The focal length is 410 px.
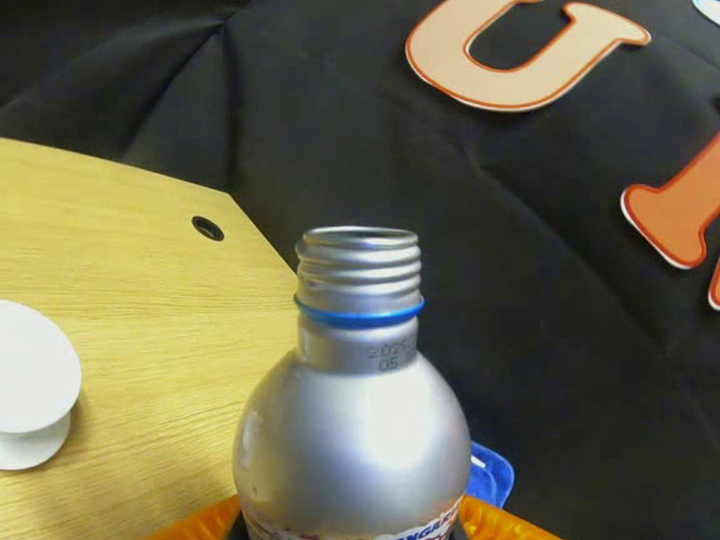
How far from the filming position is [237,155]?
0.684 m

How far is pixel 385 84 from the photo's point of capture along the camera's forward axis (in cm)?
53.9

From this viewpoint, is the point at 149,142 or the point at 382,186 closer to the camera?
the point at 382,186

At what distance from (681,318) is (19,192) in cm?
75.5

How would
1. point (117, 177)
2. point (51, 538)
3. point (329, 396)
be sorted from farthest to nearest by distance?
point (117, 177) → point (51, 538) → point (329, 396)

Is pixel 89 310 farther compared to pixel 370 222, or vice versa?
pixel 370 222

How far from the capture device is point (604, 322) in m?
0.387

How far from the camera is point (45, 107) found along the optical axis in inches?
20.05

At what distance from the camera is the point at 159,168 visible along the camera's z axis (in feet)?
2.357

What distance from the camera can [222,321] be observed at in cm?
40.9

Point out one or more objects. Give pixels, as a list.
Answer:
- uncapped silver water bottle (351, 445)

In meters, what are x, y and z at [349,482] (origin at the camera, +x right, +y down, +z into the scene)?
(-0.002, 0.046, 0.068)

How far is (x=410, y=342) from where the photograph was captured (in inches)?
3.21

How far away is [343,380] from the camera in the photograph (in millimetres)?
77

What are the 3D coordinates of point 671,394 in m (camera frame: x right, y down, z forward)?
(0.354, 0.141, 0.332)

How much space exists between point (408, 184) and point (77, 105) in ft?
2.018

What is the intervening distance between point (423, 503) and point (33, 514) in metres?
0.220

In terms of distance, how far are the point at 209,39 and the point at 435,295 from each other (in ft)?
2.267
